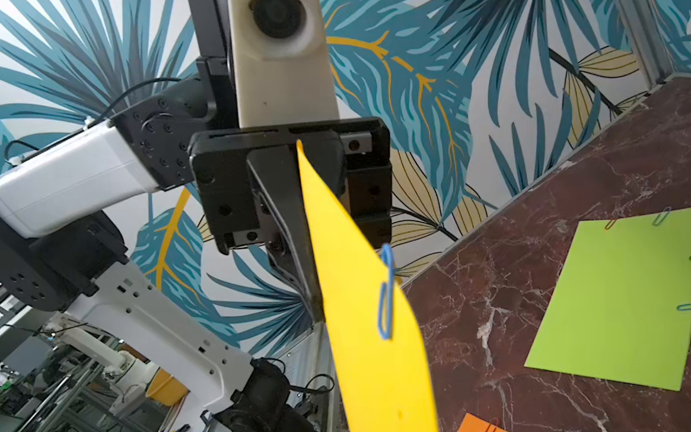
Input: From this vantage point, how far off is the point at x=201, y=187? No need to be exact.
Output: About 21 centimeters.
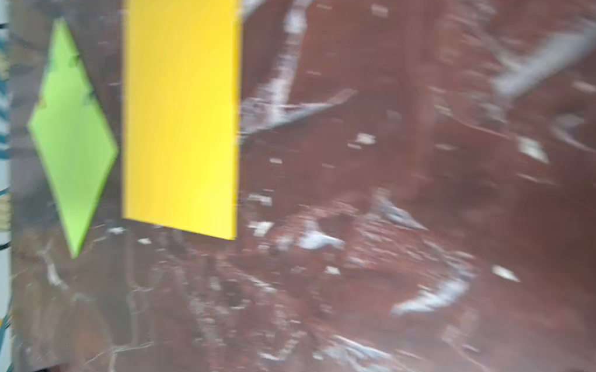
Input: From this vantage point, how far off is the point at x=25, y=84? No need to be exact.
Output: About 57 centimeters.
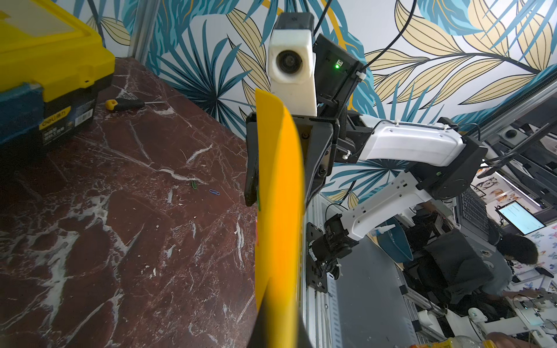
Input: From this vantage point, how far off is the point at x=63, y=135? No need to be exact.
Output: About 34 centimeters.
